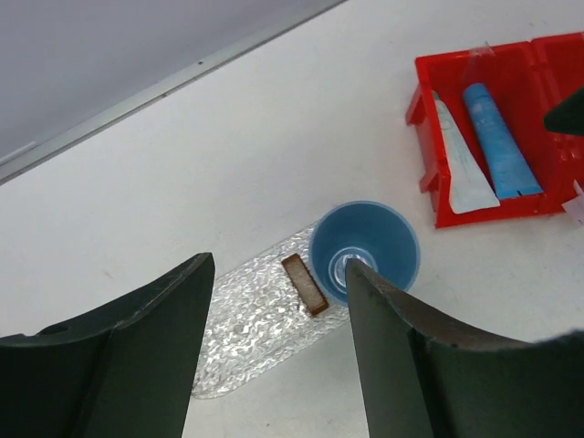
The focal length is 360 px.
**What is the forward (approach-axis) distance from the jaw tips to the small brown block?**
Approx. 0.10 m.

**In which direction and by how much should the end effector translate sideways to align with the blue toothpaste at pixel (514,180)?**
Right: 0.24 m.

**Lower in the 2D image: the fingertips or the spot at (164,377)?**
The spot at (164,377).

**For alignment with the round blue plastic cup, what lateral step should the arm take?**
Right: 0.08 m.

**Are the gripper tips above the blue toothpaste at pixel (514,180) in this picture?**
No.

